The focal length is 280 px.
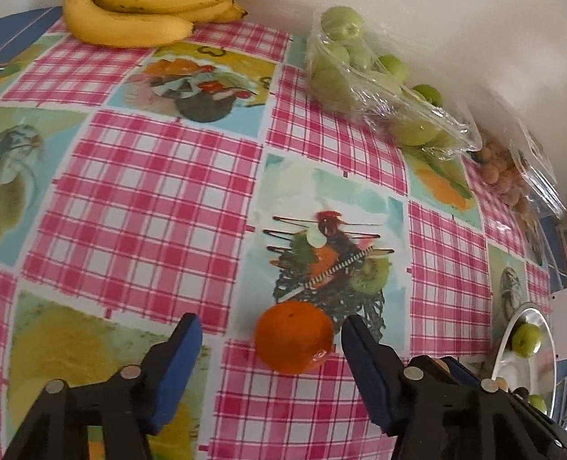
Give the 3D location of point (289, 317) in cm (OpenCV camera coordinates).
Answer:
(0.3, 3.8, 11.7)

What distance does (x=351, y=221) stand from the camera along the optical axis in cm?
18.4

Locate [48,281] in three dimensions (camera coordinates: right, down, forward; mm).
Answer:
(-124, 25, 105)

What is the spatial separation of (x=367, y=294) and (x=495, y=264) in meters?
0.191

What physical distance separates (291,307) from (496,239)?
0.277 m

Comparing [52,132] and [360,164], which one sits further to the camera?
[360,164]

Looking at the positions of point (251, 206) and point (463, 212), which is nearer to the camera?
point (251, 206)

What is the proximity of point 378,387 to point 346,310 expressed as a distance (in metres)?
0.084

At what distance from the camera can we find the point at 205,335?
0.127m

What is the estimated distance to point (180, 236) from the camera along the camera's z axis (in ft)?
0.464

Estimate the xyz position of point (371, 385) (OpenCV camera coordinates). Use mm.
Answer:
(31, 52, 80)

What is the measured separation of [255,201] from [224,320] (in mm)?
72

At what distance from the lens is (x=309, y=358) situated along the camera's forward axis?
0.368 feet

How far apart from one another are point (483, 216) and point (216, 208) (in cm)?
28.4

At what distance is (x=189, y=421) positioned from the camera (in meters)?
0.107

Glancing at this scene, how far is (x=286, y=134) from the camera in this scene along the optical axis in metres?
0.193

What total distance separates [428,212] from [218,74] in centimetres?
21.4

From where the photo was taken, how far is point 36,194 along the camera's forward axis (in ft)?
0.385

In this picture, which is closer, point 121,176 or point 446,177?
point 121,176

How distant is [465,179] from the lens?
0.913 ft

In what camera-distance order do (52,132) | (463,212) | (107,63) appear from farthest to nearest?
(463,212) → (107,63) → (52,132)

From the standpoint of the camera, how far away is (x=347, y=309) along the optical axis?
6.27 inches

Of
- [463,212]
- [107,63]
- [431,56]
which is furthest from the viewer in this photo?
[431,56]
